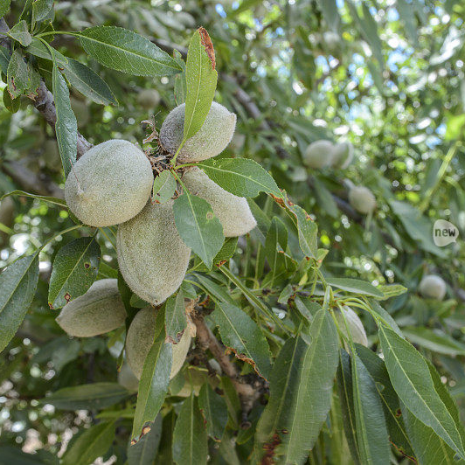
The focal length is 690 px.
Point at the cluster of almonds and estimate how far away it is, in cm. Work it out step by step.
Location: (145, 230)
Opposite edges: (127, 385), (182, 107)
Size in the image = sqrt((182 - 127)^2 + (385 - 107)^2) = 283 px
Actual size: about 10.1 cm
Distance from the camera = focal length * actual size / size in the image = 690 * 10.1 / 283 = 24.6 cm
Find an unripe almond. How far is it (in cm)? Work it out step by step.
Location: (152, 253)
Opposite edges: (149, 203), (156, 304)
Size in the image = sqrt((156 - 149)^2 + (304 - 203)^2) = 101 px
Actual size: about 3.6 cm
Distance from the camera = focal length * actual size / size in the image = 690 * 3.6 / 101 = 24.6 cm
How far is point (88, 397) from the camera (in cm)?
36.4
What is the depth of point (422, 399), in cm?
24.4
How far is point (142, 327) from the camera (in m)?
0.275
